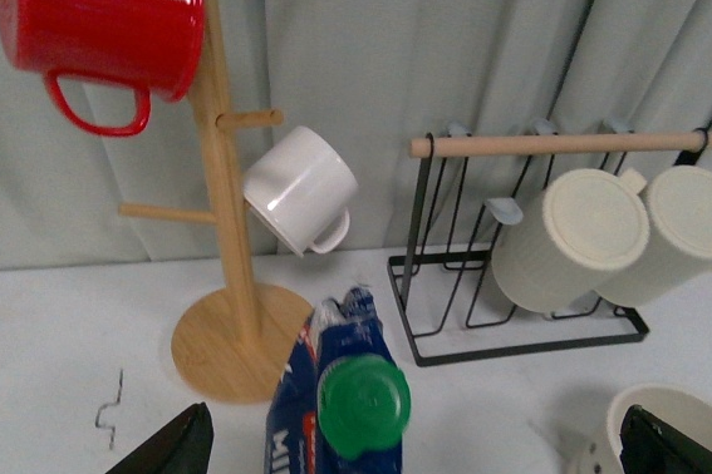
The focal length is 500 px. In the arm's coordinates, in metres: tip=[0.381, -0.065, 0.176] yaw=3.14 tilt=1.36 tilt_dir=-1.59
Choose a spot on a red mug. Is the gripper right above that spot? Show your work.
Red mug: at (133, 42)
Where the gripper would land: below the image
Offset right in the image ≈ -0.107 m
Offset up in the image ≈ 0.168 m
Image right, in the arm's axes = (cos(yaw), sin(yaw)) = (cos(3.14), sin(3.14)) = (-1.000, 0.002)
Image up, in the arm's axes = (-sin(yaw), cos(yaw)) = (-0.002, -1.000)
Move = offset right · image right + offset up · image up = -0.107 · (-1.000, 0.002) + 0.168 · (-0.002, -1.000) = (0.107, -0.168) m
Target = tip + move = (0.381, -0.065) + (0.107, -0.168) = (0.488, -0.233) m
Distance to move = √(0.107² + (-0.168)²) = 0.199 m
Lined up (within 0.02 m)? 0.199 ≥ 0.02, so no
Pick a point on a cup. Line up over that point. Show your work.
Cup: at (302, 186)
Where the gripper would land: below the image
Offset right in the image ≈ -0.041 m
Offset up in the image ≈ 0.237 m
Image right, in the arm's axes = (cos(yaw), sin(yaw)) = (cos(3.14), sin(3.14)) = (-1.000, 0.002)
Image up, in the arm's axes = (-sin(yaw), cos(yaw)) = (-0.002, -1.000)
Move = offset right · image right + offset up · image up = -0.041 · (-1.000, 0.002) + 0.237 · (-0.002, -1.000) = (0.041, -0.237) m
Target = tip + move = (0.381, -0.065) + (0.041, -0.237) = (0.422, -0.302) m
Distance to move = √(0.041² + (-0.237)²) = 0.241 m
Lined up already (within 0.02 m)? 0.241 ≥ 0.02, so no
